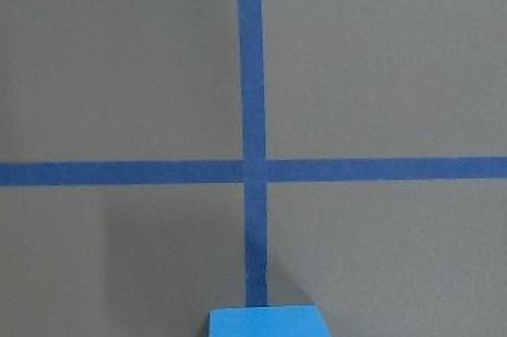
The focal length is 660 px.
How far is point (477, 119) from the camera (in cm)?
30.2
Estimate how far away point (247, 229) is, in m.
0.293
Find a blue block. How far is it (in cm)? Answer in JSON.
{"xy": [246, 329], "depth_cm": 27.0}
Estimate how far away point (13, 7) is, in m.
0.266
